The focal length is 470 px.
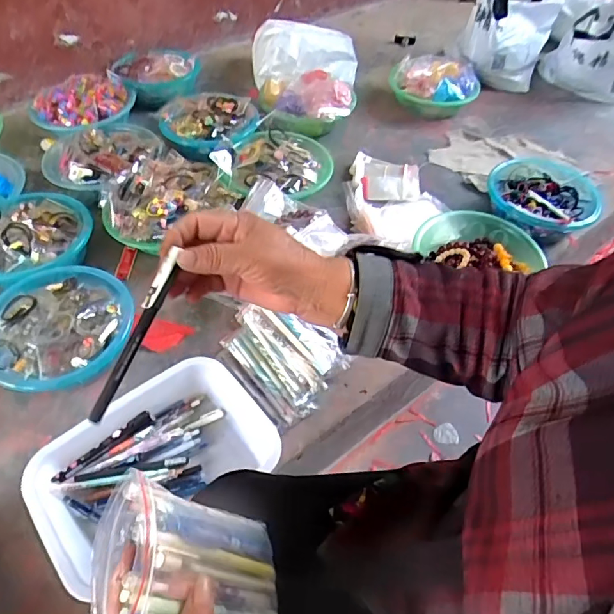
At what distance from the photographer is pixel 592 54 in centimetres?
126.0

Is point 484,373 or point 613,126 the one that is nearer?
point 484,373

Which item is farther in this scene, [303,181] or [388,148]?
[388,148]

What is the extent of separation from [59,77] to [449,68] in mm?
1050

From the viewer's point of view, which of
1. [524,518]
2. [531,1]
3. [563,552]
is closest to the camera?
[563,552]

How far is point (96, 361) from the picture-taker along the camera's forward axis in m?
0.708

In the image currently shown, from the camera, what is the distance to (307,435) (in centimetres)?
71.2

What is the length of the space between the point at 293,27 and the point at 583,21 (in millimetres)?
732

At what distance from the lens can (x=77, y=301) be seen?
2.484 feet

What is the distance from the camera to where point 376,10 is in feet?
5.677

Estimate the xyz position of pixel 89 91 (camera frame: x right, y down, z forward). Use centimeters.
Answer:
(-51.7, -51.4, 112.8)

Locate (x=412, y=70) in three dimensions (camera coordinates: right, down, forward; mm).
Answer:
(280, -629, 1261)

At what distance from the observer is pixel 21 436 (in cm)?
68.9

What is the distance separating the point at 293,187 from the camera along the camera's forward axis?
99.7 centimetres

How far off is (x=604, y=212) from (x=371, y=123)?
0.594 meters

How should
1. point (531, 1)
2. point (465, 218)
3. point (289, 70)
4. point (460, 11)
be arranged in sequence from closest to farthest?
point (465, 218) < point (289, 70) < point (531, 1) < point (460, 11)

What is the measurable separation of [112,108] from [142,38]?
0.427m

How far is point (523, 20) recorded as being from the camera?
1382 millimetres

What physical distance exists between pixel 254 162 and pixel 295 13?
1015 mm

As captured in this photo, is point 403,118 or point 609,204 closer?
point 609,204

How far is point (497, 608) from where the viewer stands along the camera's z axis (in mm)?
233

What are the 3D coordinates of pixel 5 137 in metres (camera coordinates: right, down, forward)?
(-0.808, -0.453, 1.270)

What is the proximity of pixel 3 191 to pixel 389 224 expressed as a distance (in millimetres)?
820
